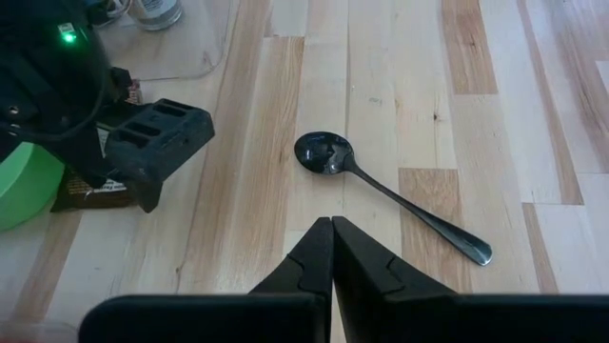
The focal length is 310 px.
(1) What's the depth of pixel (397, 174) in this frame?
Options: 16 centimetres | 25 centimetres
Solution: 25 centimetres
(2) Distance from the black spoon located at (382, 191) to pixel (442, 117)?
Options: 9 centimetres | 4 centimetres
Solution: 9 centimetres
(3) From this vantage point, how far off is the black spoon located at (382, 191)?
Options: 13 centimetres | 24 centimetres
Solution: 24 centimetres
